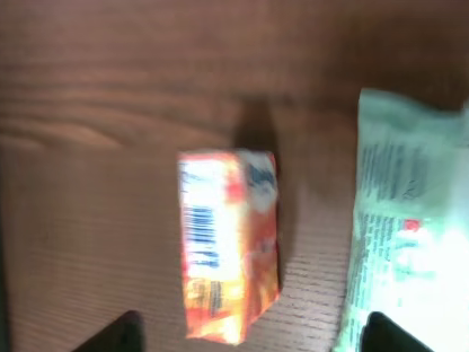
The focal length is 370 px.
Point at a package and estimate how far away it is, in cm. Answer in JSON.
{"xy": [228, 178], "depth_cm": 12.9}
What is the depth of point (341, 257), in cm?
17.4
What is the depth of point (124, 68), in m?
0.21
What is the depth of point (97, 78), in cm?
21.4
